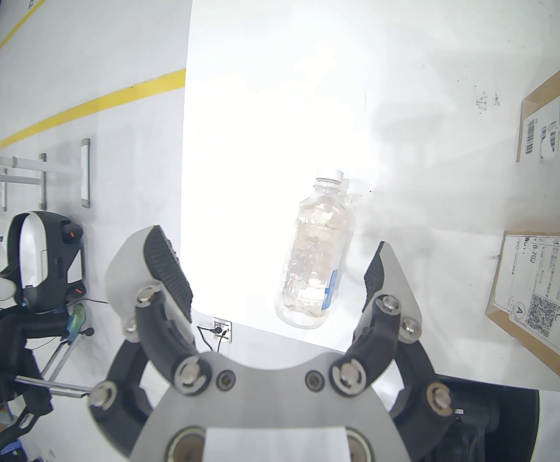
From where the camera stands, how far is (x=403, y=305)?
8.7 cm

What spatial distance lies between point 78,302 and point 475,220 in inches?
88.11

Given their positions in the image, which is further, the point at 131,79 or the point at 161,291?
the point at 131,79

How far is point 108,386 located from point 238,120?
1.073ft

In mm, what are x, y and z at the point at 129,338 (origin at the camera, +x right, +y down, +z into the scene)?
(-52, 39, 74)

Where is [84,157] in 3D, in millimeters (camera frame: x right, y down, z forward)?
(-1300, -519, 1367)

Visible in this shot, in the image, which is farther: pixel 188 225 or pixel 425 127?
pixel 188 225

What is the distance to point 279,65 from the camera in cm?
28.0

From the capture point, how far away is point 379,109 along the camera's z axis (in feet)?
0.79

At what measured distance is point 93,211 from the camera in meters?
1.40

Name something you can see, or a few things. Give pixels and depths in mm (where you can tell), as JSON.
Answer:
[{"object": "white table", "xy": [271, 109], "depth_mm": 288}, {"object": "bottle", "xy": [313, 258]}]

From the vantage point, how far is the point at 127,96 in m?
1.23

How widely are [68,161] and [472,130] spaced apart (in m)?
2.21

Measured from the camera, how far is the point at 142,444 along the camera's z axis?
45 mm

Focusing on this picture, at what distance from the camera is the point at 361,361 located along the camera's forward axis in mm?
64

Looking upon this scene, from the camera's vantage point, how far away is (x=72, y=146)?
4.762 ft

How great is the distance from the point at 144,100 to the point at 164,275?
1513mm

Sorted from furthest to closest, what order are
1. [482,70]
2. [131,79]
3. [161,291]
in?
[131,79] → [482,70] → [161,291]
